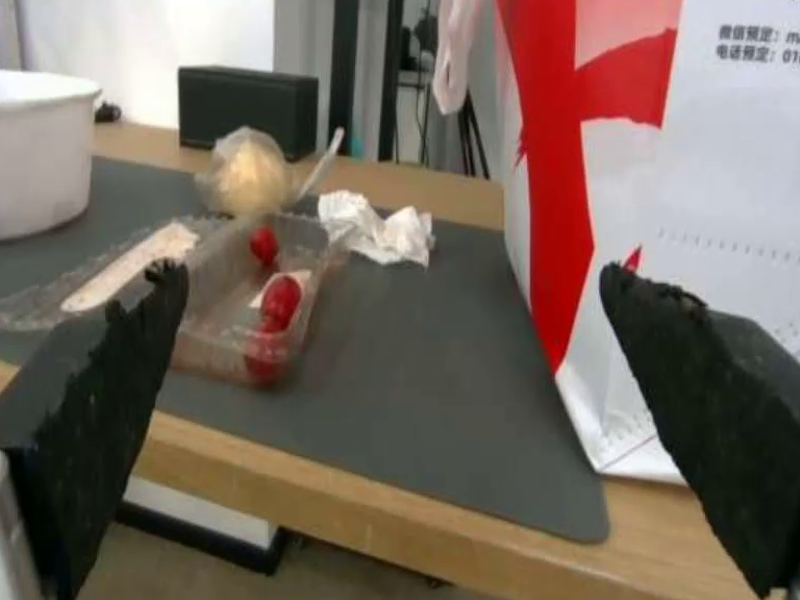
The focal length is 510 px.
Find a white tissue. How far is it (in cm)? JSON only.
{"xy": [402, 238], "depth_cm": 48.2}
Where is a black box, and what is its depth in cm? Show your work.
Position in the image: (221, 100)
Opposite edges: (179, 104), (316, 120)
Size in the image = √((316 - 179)² + (120 - 104)²) = 138 px
Physical size ≈ 22.4 cm
Depth = focal length · physical size / size in the image = 510 · 22.4 / 138 = 82.8 cm
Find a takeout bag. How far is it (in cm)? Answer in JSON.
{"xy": [676, 40], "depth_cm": 21.7}
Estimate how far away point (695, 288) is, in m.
0.230
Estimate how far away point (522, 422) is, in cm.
29.5
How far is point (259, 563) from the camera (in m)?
1.177
